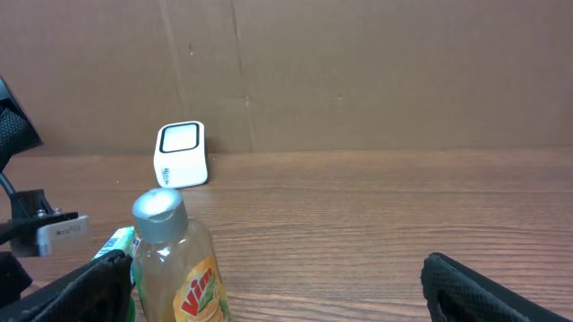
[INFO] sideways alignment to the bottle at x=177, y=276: left 7.0cm
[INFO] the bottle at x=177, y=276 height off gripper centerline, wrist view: down 7.8cm
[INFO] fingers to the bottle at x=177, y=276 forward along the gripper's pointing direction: 6.9cm
